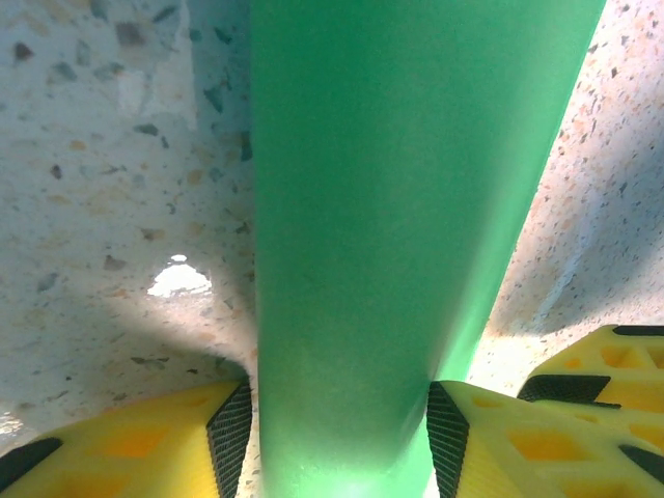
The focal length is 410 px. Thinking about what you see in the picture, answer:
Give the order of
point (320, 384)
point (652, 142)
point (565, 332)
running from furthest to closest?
1. point (565, 332)
2. point (652, 142)
3. point (320, 384)

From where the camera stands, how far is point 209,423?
6.9cm

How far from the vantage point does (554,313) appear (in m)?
0.159

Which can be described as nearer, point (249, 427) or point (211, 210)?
point (211, 210)

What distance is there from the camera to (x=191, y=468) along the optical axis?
2.43 inches

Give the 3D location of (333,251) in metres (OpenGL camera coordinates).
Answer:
(0.000, -0.001, -0.066)

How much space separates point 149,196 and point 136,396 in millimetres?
42

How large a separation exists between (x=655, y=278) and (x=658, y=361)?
0.105 metres

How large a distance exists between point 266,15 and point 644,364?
0.138 meters

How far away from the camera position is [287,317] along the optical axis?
74 millimetres

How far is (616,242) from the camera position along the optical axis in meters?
0.154

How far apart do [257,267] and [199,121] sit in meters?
0.027

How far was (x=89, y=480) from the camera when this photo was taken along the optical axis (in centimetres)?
5.4

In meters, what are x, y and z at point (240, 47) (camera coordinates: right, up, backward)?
(-0.013, 0.028, -0.056)

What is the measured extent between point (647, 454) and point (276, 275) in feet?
0.204

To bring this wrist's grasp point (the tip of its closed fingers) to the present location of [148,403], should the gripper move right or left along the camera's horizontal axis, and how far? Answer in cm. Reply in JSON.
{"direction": "left", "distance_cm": 3.5}

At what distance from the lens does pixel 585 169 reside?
0.117 meters

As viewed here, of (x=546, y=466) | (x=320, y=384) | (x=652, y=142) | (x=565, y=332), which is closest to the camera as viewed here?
(x=546, y=466)

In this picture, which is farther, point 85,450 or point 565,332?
point 565,332

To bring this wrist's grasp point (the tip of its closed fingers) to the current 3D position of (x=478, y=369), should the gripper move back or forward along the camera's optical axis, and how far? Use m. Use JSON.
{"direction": "forward", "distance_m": 0.056}

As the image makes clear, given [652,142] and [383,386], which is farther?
[652,142]

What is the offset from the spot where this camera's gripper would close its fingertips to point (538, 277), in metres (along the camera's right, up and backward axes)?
(0.069, 0.024, -0.043)

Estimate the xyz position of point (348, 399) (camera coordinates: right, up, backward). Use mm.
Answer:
(3, -32, -84)

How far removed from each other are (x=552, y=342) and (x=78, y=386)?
0.175 m

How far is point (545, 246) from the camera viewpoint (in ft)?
0.420

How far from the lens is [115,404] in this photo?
0.076 m

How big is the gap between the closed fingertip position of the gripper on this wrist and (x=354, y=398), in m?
0.009
